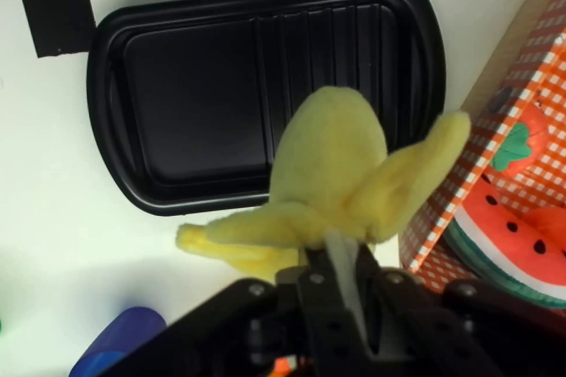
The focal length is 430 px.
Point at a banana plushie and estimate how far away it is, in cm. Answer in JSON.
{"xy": [353, 190], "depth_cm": 17.2}
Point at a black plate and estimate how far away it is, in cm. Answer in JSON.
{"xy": [209, 65], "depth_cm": 32.9}
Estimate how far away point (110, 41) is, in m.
0.306
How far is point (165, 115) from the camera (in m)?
0.345
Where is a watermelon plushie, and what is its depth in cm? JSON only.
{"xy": [509, 252], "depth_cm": 29.0}
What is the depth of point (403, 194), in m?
0.162
